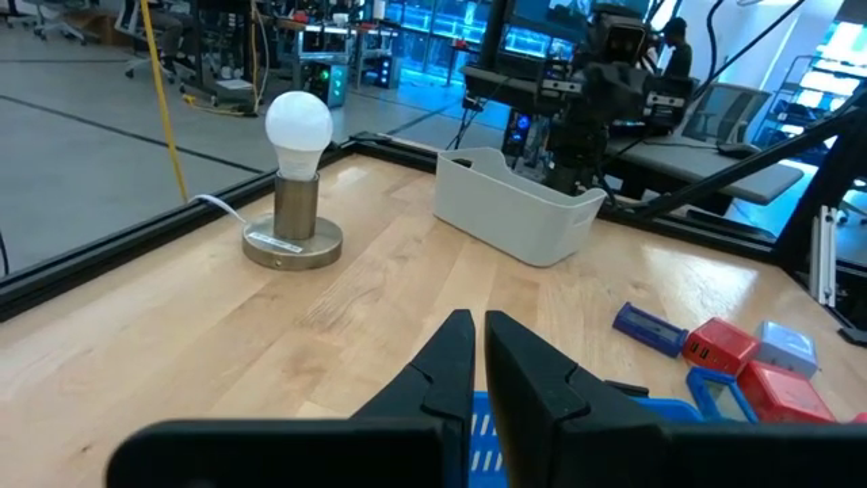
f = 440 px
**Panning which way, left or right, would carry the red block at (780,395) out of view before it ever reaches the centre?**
left

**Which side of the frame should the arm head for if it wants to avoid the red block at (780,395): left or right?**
left

